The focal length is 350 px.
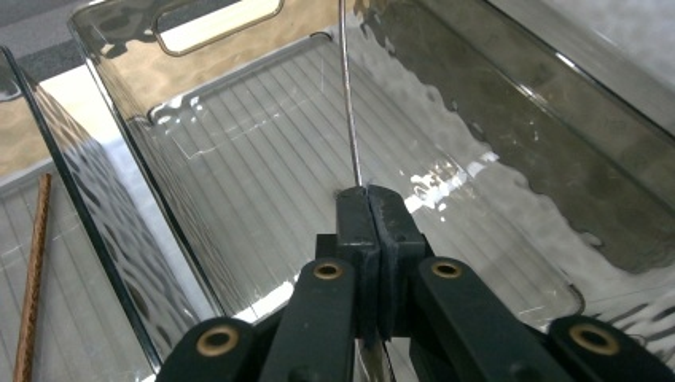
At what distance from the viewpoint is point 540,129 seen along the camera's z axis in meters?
0.160

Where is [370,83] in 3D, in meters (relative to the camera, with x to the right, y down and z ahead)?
(0.024, -0.079, 0.252)

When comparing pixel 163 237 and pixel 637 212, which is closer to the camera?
pixel 637 212

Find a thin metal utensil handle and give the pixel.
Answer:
(347,102)

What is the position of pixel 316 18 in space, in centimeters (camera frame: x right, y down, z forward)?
(-1.7, -13.3, 26.5)

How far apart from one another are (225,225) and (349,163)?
0.276 ft

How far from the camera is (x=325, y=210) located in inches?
8.06

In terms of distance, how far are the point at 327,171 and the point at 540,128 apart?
0.117 m

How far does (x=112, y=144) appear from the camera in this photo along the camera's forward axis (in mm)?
218

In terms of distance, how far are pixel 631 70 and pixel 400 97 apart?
181 mm

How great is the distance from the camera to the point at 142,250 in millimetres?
160

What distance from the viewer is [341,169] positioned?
21.8 cm

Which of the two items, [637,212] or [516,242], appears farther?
[516,242]

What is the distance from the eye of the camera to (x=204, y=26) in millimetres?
219

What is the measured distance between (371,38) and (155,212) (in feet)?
0.582

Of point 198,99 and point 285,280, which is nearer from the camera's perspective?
point 285,280

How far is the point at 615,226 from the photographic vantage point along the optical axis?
0.148 meters

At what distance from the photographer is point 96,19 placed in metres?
0.177
